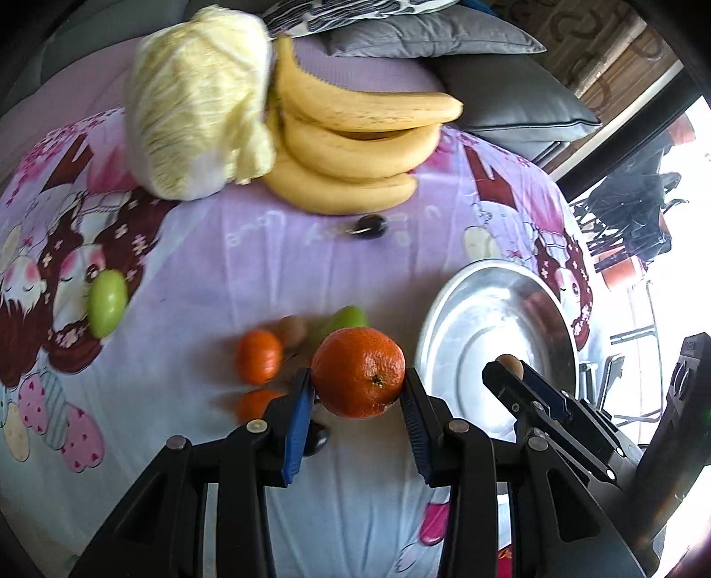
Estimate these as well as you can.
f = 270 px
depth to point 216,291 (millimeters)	189
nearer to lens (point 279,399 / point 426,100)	point 279,399
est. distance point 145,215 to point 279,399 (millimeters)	224
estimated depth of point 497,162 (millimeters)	347
